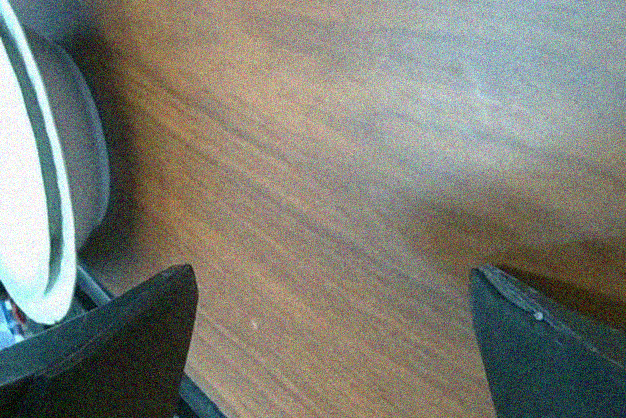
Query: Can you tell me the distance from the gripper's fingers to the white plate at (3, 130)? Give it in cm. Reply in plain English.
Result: I estimate 23.8 centimetres.
